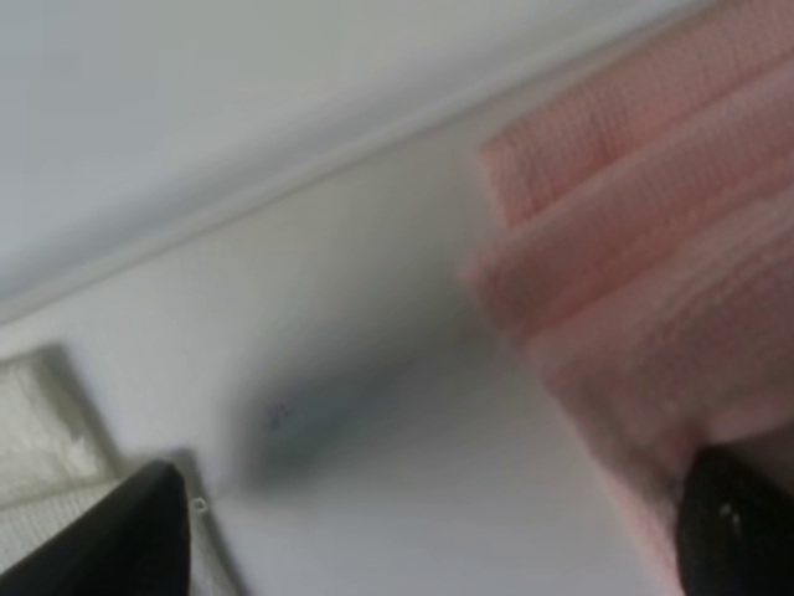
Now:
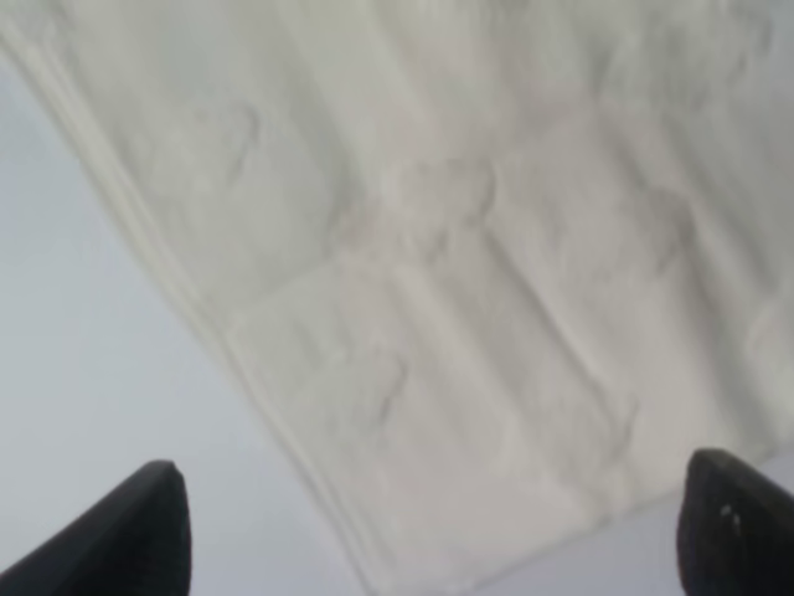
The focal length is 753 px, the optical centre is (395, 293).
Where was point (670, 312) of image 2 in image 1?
out of view
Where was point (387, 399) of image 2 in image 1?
out of view
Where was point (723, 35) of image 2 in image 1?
out of view
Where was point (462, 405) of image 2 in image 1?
out of view
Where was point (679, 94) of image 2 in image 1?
out of view
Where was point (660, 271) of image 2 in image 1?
out of view
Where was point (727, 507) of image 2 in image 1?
on the gripper
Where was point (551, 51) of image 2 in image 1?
out of view
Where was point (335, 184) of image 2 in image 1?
out of view
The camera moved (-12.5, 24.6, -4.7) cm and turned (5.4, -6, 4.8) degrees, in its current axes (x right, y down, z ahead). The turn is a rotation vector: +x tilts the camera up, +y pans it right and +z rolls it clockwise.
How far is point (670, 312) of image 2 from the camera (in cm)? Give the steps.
Same point in image 1: out of view, so can't triangulate
Depth by eye ≈ 22.4 cm
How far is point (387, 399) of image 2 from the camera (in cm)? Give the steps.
Same point in image 1: out of view, so can't triangulate
Depth by eye ≈ 24.3 cm
